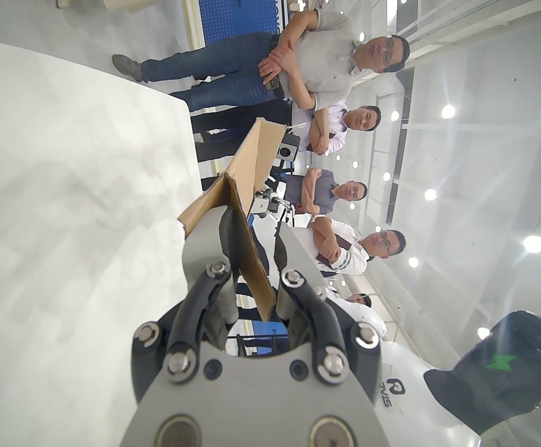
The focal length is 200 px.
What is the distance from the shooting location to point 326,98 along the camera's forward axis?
1148mm

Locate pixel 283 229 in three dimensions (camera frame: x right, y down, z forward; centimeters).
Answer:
(1.5, 0.1, 12.0)

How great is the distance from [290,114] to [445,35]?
104.62 inches

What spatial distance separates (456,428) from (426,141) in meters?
4.102

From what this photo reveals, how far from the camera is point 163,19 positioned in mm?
1674

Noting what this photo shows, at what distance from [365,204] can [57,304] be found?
218.23 inches

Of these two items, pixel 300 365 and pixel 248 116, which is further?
pixel 248 116

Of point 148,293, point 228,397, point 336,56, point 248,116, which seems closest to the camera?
point 228,397

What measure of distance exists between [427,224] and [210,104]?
3.833 metres

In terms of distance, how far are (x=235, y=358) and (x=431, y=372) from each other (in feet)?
1.976

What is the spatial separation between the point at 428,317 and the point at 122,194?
4677 mm

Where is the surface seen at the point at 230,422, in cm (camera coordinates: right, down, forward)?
(-0.7, 4.9, 4.8)

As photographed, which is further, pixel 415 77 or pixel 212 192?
pixel 415 77

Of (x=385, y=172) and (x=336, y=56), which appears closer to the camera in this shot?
(x=336, y=56)

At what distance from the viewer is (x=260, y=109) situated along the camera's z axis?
132.8 cm

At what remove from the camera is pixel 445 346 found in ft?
9.866

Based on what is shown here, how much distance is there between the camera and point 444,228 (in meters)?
3.012

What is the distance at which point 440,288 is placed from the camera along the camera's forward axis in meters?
3.110

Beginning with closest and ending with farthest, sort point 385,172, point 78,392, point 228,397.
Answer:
point 228,397, point 78,392, point 385,172

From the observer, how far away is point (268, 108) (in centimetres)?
131.1

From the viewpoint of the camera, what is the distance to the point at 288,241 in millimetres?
110

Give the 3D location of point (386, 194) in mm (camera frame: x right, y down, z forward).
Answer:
(2730, -682, 4238)

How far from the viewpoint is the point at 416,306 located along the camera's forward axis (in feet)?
11.826
